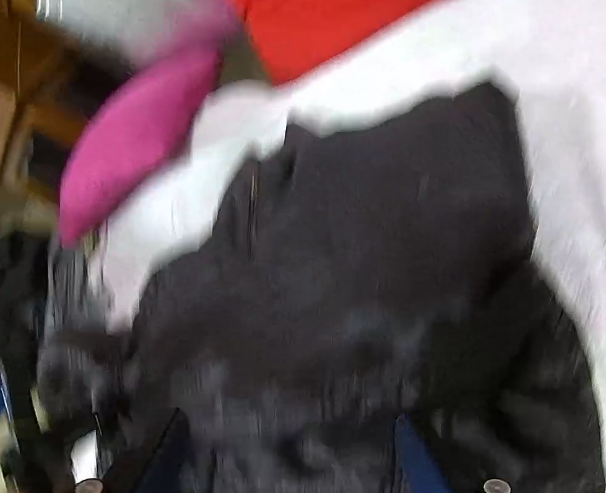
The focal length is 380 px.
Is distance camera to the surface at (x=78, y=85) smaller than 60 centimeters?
No
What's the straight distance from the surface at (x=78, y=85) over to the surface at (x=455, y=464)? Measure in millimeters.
1106 millimeters
